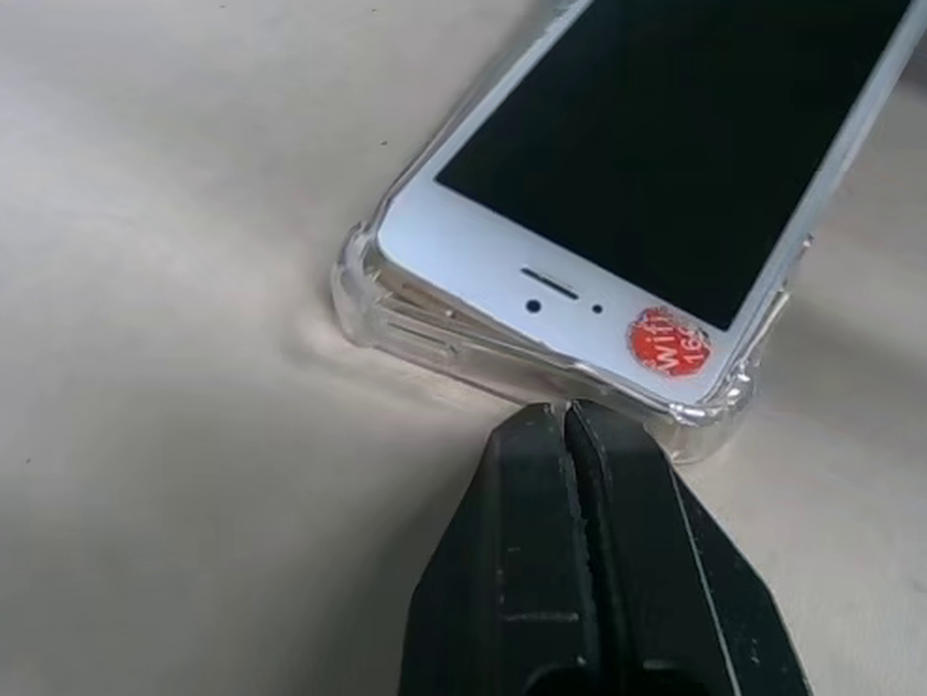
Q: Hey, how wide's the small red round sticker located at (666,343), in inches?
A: About 0.5 inches across.
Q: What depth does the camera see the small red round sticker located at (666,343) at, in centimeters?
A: Maybe 10.4 centimeters.
